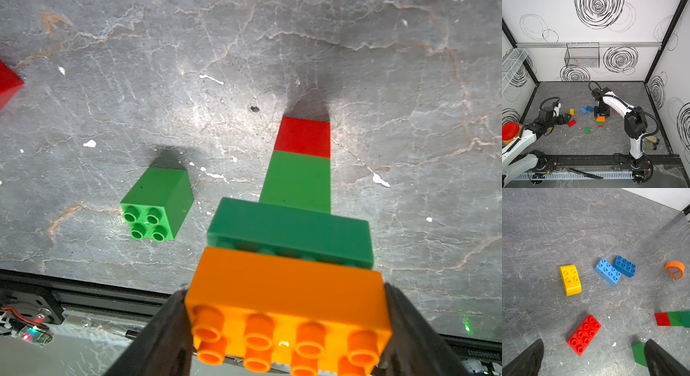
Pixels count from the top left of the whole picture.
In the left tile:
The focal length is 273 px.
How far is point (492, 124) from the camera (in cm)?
17.0
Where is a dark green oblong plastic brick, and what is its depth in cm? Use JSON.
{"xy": [288, 231], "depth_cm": 10.6}
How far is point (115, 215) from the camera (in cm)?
25.0
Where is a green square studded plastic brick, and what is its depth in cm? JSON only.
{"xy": [158, 201], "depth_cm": 18.6}
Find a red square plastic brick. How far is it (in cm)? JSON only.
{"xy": [303, 135], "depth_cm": 16.5}
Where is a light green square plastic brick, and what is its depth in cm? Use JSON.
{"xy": [297, 180], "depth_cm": 13.6}
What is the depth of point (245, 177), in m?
0.212
